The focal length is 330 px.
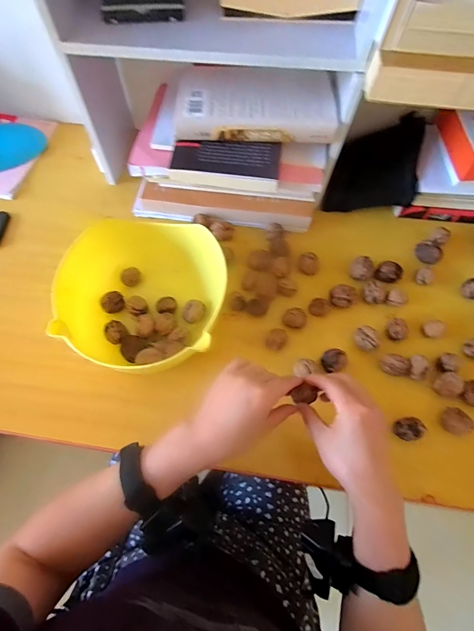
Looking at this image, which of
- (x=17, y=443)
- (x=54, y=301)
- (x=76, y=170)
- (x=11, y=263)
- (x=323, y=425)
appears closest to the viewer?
(x=323, y=425)

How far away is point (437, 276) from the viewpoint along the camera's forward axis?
553mm

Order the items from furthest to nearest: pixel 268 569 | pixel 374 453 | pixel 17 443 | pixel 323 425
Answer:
1. pixel 17 443
2. pixel 268 569
3. pixel 323 425
4. pixel 374 453

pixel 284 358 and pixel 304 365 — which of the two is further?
pixel 284 358

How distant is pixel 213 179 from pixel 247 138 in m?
0.070

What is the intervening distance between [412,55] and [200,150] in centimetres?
25.9

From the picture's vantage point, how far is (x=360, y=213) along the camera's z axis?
0.582m

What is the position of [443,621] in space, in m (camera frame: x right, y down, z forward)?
(0.703, 1.046, 1.141)

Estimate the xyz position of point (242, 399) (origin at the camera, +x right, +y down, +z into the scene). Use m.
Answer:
(0.005, 0.083, 0.321)

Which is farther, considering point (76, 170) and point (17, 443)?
point (17, 443)

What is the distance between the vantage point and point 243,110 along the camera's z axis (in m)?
0.446

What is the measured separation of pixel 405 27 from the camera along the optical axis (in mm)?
341

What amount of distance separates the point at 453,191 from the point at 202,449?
1.721ft

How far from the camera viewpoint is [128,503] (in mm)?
299

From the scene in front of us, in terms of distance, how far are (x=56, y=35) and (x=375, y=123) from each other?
19.64 inches

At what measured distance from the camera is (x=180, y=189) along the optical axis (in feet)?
1.791

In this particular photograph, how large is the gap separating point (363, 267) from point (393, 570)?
1.204 ft

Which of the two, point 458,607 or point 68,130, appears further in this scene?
point 458,607

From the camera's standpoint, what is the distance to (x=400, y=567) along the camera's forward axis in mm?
295

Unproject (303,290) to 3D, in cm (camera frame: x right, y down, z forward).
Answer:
(10.1, -3.8, 51.2)

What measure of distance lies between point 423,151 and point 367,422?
467 mm

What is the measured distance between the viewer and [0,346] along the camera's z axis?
57.9 centimetres

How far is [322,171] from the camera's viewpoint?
491 millimetres
